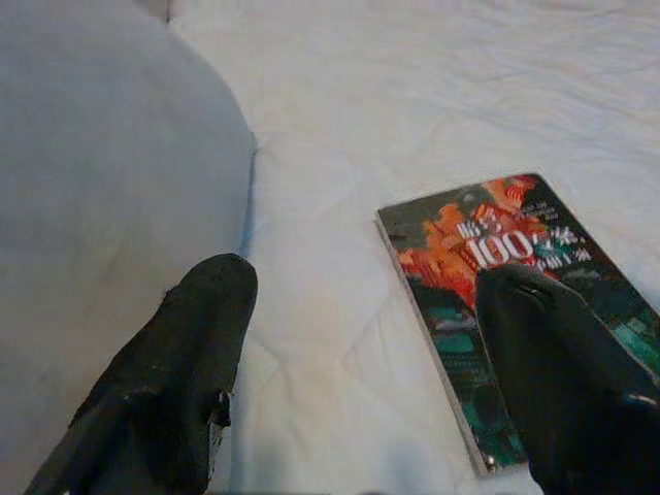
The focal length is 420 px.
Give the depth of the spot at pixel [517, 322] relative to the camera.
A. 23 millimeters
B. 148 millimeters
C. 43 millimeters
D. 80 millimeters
D. 80 millimeters
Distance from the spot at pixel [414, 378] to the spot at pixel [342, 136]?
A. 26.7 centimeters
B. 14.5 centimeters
A. 26.7 centimeters
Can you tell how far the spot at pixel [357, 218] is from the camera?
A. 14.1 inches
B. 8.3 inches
A. 14.1 inches
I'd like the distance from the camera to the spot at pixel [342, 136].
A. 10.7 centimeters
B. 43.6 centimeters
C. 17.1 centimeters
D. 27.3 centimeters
B. 43.6 centimeters
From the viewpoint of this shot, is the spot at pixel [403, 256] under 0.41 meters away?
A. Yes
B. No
A. Yes
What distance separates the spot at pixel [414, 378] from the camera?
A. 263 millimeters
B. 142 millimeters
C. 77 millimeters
A. 263 millimeters
